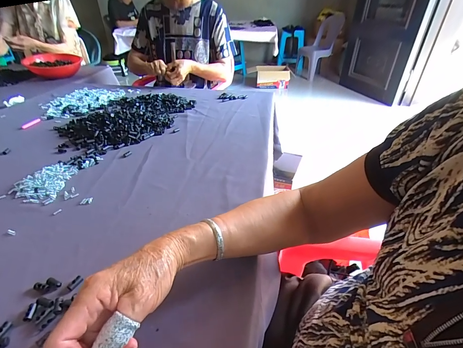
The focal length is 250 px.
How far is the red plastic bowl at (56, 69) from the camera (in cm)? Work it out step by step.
Edge pixels: (21, 64), (81, 64)
True size ≈ 27.9 cm
Apparent size = 81 − 21 = 60 px
Depth = focal length × true size ÷ apparent size = 250 × 27.9 ÷ 60 = 116.2 cm
